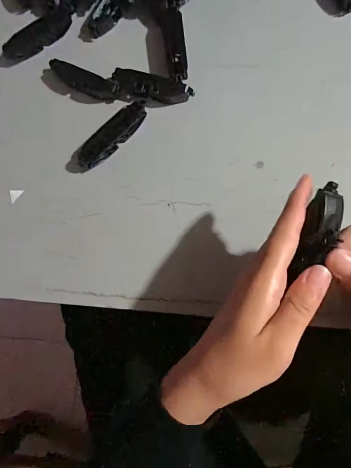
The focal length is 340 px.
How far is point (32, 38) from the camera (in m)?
0.333
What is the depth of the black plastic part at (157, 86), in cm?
32.3
